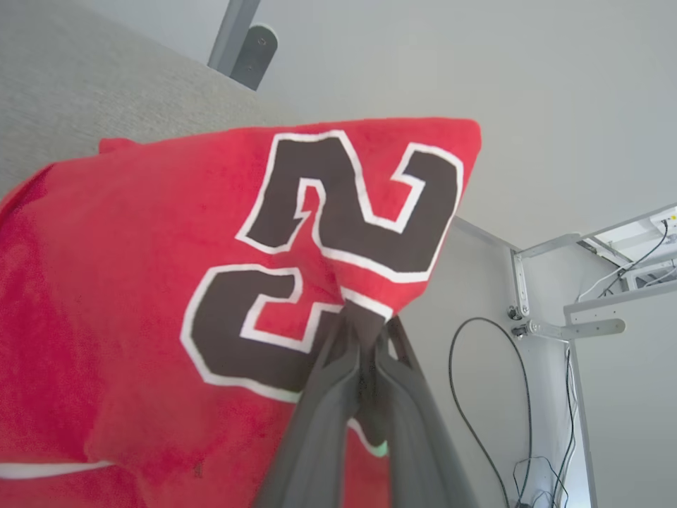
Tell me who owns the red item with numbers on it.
Can't tell from the photo.
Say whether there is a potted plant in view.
No, there is no potted plant in view.
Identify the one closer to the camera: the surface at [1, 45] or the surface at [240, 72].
surface at [1, 45]
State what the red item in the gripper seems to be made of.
It seems to be made of soft fabric.
